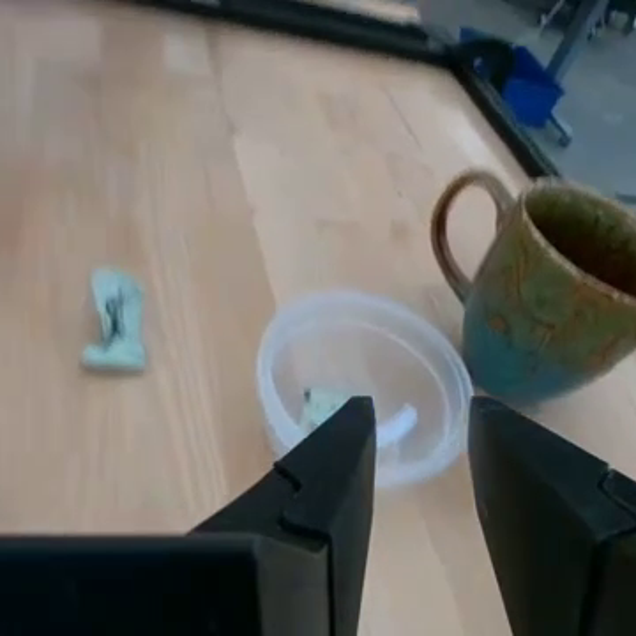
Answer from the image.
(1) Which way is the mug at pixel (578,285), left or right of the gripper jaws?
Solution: right
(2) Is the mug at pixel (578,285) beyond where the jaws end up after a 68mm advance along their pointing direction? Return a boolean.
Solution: True
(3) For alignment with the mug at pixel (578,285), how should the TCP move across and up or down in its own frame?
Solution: Right: 88mm / down: 21mm
